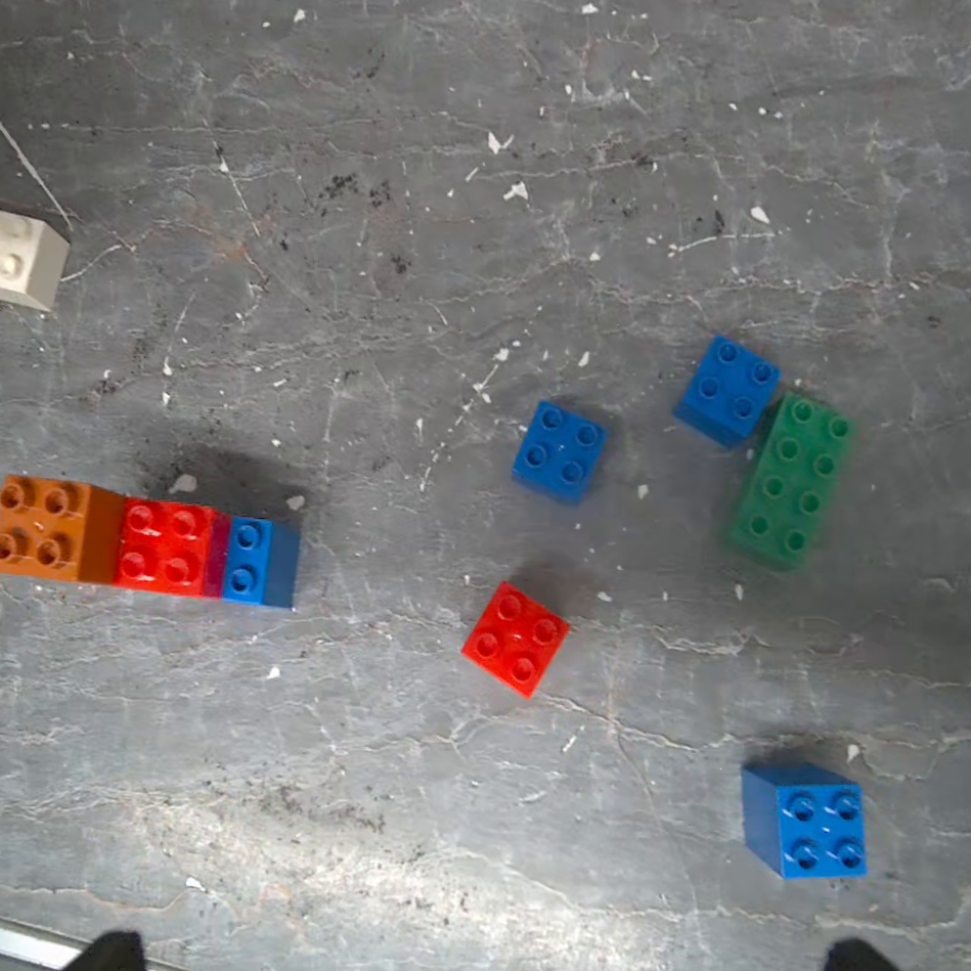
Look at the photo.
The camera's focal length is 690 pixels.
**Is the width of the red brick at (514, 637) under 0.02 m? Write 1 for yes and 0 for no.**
0

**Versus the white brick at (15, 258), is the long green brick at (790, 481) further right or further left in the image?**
right

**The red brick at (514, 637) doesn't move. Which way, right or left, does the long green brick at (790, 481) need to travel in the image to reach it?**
left

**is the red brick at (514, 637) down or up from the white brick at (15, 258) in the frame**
down

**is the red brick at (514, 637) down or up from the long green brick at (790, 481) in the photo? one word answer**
down

